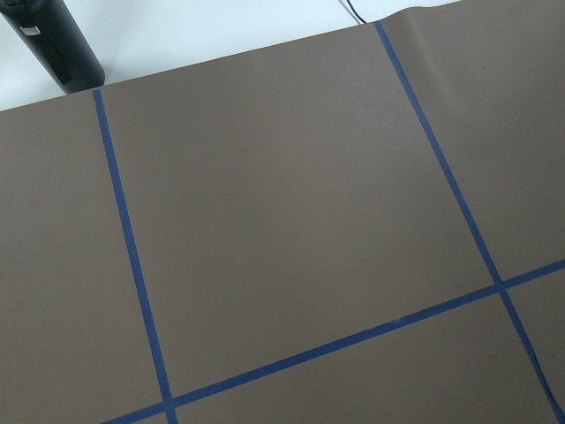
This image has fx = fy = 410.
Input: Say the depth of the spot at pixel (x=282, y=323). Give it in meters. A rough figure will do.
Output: 0.46
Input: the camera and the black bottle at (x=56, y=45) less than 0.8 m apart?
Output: Yes.
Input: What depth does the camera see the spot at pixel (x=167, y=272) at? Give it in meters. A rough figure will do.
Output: 0.47
